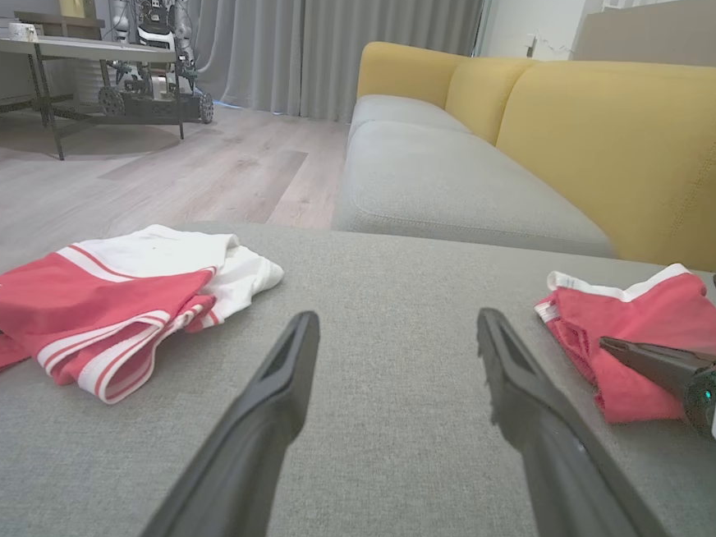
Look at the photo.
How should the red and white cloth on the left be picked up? Pinch a fold gently and lift.
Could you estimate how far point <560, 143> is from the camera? Around 1.05 m.
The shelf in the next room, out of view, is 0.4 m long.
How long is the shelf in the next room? 0.4 m
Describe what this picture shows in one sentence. A gripper's two dark fingers reach over a grey couch with red and white cloth items on it, with yellow backrests, a table and grey curtains behind.
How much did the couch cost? The photo doesn't show what the couch cost, so I can't tell.
